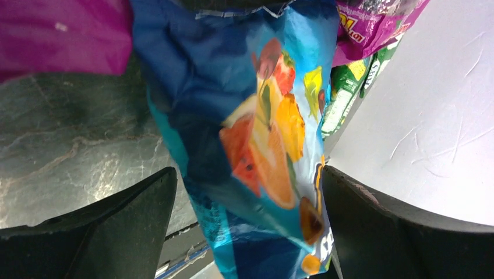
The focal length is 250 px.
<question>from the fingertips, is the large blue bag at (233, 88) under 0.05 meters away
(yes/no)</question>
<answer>no</answer>
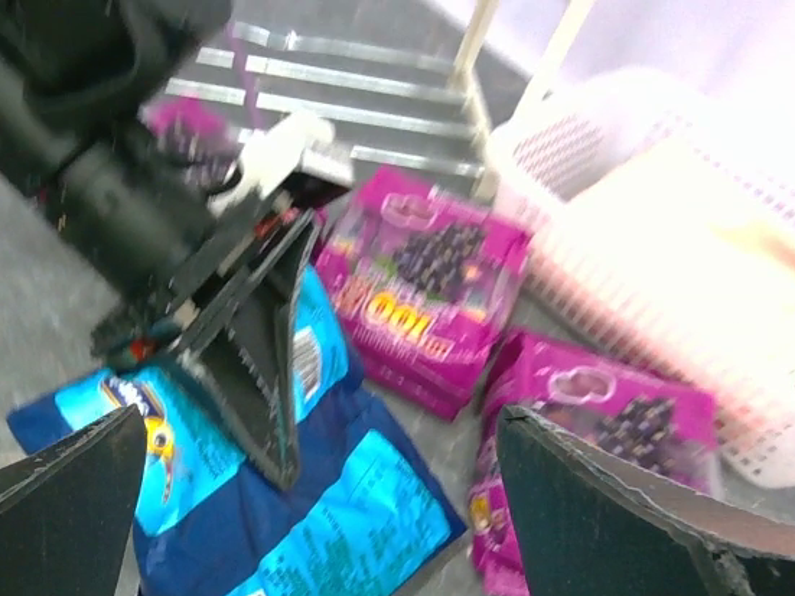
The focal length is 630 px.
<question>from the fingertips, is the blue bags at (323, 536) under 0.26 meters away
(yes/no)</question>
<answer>yes</answer>
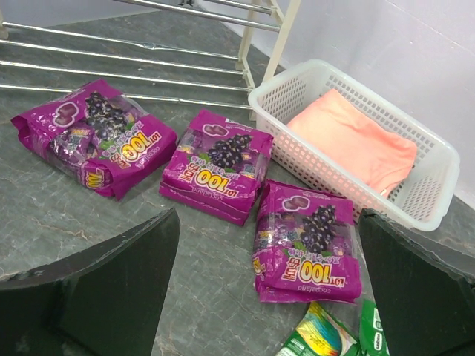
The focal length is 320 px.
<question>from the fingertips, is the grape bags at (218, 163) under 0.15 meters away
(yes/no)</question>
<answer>no</answer>
